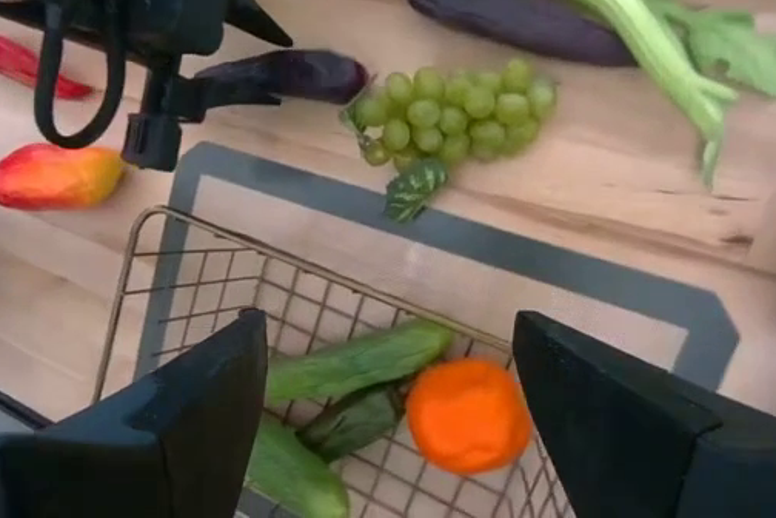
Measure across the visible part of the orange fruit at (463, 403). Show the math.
Actual size ≈ 6.5 cm
Edge pixels: (450, 362), (486, 470)
Size in the image = √((486 − 450)² + (470 − 362)²) = 114 px
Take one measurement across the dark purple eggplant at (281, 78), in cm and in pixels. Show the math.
Actual size ≈ 3.2 cm
Edge pixels: (279, 95), (286, 49)
Size in the image = √((286 − 279)² + (95 − 49)²) = 47 px
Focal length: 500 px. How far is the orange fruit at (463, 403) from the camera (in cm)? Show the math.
Distance from the camera = focal length × actual size / size in the image = 500 × 6.5 / 114 = 28.5 cm
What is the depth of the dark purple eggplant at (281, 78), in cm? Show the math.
Distance from the camera = focal length × actual size / size in the image = 500 × 3.2 / 47 = 34.0 cm
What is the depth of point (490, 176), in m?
0.339
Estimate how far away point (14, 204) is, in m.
0.428
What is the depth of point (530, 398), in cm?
9.9
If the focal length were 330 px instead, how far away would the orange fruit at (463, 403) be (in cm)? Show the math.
Distance from the camera = focal length × actual size / size in the image = 330 × 6.5 / 114 = 18.8 cm
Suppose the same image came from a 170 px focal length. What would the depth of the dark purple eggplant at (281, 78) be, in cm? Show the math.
Distance from the camera = focal length × actual size / size in the image = 170 × 3.2 / 47 = 11.6 cm
